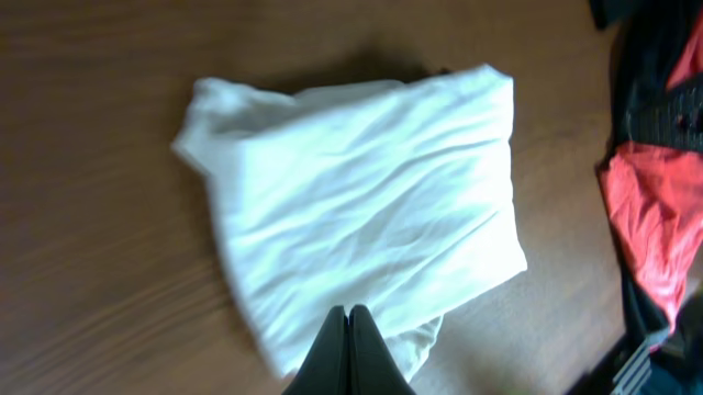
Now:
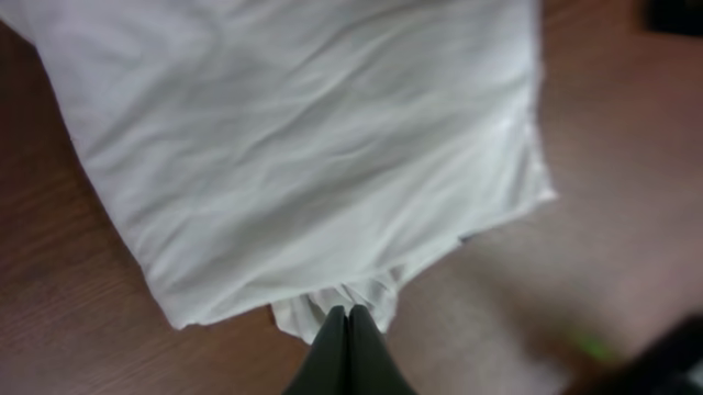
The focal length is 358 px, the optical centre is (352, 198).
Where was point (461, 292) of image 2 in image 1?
[440, 359]
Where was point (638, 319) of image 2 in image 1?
[552, 377]
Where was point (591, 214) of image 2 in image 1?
[522, 298]
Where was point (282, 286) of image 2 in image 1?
hidden
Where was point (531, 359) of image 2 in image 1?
out of view
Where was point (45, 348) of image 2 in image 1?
out of view
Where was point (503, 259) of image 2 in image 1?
[468, 333]
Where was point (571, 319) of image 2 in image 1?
[510, 378]
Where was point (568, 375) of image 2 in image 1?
out of view
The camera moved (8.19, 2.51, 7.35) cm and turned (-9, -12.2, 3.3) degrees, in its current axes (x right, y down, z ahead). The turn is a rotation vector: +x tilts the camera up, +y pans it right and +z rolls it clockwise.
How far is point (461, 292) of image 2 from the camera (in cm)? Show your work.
In image 1: (440, 359)
Lens distortion: small
Corrected for the turn = (440, 359) rotated by (9, 12.2, -3.3) degrees = (527, 298)
Shift in x = 527 - 461 = 66 px
Pixels from centre = 527 - 352 = 175 px
Depth = (focal length * move right - pixels from centre * move ahead) / shift = (358 * 8.19 - 175 * 7.35) / 66 = (2932.02 - 1286.25) / 66 = 1645.77 / 66 = 24.9 cm
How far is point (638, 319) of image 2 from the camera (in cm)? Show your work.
In image 1: (552, 377)
Lens distortion: small
Corrected for the turn = (552, 377) rotated by (9, 12.2, -3.3) degrees = (659, 318)
Shift in x = 659 - 638 = 21 px
Pixels from centre = 659 - 352 = 307 px
Depth = (focal length * move right - pixels from centre * move ahead) / shift = (358 * 8.19 - 307 * 7.35) / 21 = (2932.02 - 2256.45) / 21 = 675.57 / 21 = 32.2 cm
